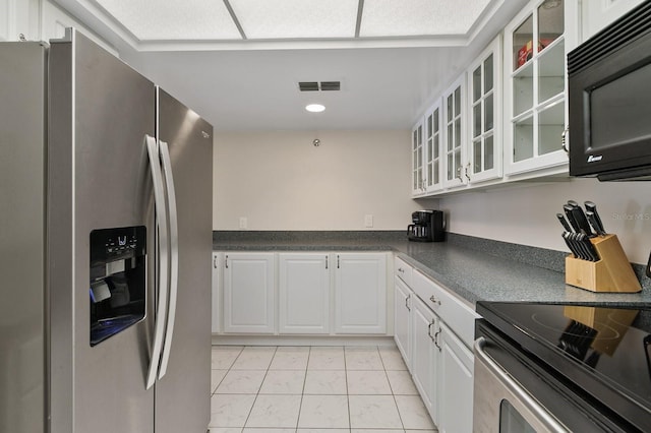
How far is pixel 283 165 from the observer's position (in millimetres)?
3426

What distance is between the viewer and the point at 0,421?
0.75 meters

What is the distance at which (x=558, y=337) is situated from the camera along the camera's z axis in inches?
29.9

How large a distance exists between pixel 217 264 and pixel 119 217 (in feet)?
6.84

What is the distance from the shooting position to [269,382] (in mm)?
2283

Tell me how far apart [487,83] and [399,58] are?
49 cm

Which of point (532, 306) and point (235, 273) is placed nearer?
point (532, 306)

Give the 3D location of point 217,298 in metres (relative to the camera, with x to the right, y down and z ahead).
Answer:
(-0.97, 0.73, 2.88)

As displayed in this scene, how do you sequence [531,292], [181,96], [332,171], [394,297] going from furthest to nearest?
[332,171] > [394,297] > [181,96] > [531,292]

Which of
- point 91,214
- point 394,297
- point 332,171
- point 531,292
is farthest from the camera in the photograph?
point 332,171

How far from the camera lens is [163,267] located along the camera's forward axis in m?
1.04

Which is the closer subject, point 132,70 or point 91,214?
point 91,214

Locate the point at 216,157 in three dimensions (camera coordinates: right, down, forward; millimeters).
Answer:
(-1159, -631, 3422)

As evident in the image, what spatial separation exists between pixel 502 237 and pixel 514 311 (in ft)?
4.20

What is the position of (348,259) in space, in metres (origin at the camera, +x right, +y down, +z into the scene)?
(0.20, 0.38, 2.88)

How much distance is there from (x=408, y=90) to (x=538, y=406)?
6.87 ft

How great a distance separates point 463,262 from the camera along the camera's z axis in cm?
185

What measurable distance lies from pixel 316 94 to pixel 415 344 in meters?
1.83

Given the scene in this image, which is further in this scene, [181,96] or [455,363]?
[181,96]

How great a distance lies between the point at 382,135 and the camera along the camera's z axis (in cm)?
341

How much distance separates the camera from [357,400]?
2.04m

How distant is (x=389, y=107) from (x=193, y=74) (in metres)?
1.49

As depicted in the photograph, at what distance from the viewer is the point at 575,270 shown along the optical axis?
4.14 feet
